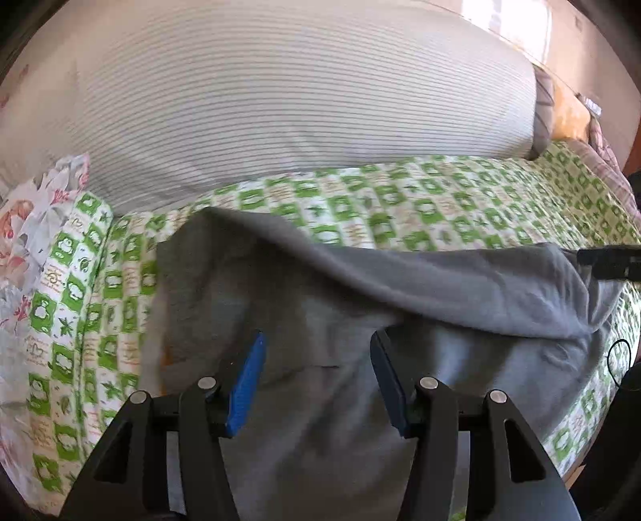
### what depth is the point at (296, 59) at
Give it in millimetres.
262

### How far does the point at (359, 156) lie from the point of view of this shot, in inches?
16.0

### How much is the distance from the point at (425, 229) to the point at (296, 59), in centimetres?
30.8

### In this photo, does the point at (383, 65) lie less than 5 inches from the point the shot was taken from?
No

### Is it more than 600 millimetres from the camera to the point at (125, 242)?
No

